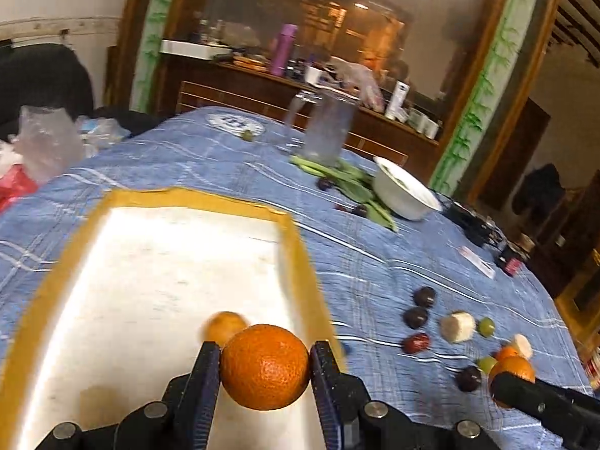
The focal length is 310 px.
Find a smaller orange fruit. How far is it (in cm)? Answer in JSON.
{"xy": [224, 327], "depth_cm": 20.4}
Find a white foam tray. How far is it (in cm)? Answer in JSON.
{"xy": [145, 281], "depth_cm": 24.5}
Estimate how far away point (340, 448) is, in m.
0.067
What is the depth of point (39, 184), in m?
0.542
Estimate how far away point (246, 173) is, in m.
0.442
